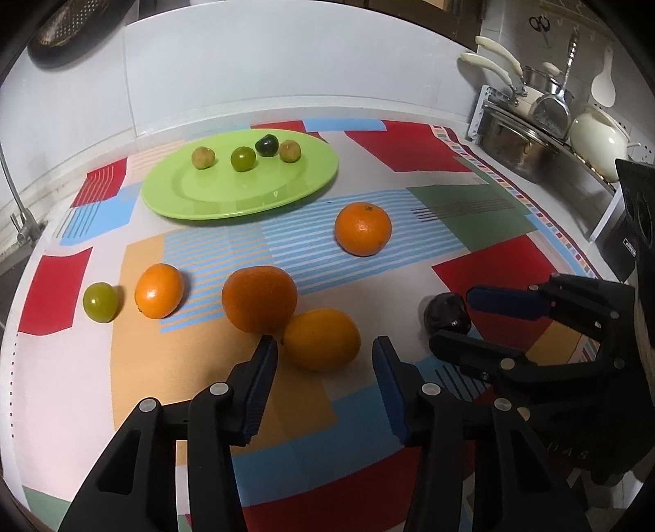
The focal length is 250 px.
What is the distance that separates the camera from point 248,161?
0.803 feet

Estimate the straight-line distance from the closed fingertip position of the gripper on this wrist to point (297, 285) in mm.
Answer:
49

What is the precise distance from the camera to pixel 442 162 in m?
0.346

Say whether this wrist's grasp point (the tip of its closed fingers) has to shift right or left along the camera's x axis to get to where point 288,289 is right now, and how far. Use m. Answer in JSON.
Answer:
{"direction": "left", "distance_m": 0.018}

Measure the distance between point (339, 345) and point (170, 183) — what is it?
0.246 meters

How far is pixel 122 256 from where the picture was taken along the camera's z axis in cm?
16.7

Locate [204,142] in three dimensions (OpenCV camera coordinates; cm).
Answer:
(-16.6, -18.7, 28.4)

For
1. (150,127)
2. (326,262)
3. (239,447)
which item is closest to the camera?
(239,447)

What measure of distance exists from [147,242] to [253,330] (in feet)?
0.476

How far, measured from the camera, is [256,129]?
1.024 ft

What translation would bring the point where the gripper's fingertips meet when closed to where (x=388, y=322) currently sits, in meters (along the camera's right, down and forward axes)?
(0.040, -0.007, 0.022)

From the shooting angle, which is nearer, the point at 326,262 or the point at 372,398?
the point at 372,398

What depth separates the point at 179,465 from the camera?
85 mm

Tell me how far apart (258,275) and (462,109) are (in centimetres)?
65.5

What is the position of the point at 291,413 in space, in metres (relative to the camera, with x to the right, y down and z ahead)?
(-0.017, 0.068, 0.112)

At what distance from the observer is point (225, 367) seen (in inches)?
4.90

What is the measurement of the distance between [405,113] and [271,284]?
485mm

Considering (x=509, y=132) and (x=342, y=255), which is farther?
(x=509, y=132)

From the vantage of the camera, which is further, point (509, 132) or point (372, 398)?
point (509, 132)

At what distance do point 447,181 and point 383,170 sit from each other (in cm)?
9.5

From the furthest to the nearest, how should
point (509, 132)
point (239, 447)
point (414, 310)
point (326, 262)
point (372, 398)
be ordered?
point (509, 132), point (326, 262), point (414, 310), point (372, 398), point (239, 447)

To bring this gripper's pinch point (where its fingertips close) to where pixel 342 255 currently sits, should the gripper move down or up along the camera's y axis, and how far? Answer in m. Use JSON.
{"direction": "up", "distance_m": 0.051}

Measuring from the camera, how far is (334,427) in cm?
10.9

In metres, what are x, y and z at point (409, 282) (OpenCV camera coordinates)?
(0.061, 0.004, 0.174)

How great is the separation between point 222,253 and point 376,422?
0.153m

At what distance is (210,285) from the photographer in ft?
0.517

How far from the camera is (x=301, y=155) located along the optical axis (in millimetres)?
276
